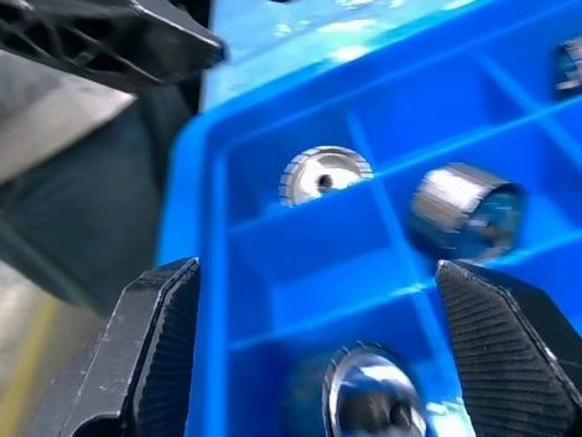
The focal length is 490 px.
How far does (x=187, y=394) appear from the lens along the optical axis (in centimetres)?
8.0

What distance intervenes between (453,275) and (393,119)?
4.44 inches

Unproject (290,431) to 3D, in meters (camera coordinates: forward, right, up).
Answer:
(0.126, 0.000, -0.056)

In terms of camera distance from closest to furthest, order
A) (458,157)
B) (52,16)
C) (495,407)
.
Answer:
1. (495,407)
2. (52,16)
3. (458,157)

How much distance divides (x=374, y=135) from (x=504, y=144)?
0.05 m

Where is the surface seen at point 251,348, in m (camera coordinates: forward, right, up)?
(0.137, -0.011, -0.037)

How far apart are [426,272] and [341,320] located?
37mm

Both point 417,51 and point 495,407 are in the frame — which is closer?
point 495,407

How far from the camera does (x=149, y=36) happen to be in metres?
0.10

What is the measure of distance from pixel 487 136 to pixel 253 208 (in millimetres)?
91

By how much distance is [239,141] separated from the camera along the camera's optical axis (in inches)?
7.81

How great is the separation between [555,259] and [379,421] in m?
0.06

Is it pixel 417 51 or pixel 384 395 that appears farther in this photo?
pixel 417 51

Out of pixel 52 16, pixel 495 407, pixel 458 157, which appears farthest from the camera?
pixel 458 157

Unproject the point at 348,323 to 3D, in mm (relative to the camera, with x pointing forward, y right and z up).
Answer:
(143, 17, -31)

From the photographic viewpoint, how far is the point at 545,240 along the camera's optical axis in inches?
6.39

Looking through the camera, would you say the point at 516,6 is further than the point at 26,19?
Yes

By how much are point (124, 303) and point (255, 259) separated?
0.10 m

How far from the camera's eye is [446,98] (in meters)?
0.20

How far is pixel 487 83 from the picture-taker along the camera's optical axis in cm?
18.9

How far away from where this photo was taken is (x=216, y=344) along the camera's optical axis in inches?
5.20

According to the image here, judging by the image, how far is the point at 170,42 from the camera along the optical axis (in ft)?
0.32

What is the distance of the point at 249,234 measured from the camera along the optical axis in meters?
0.17
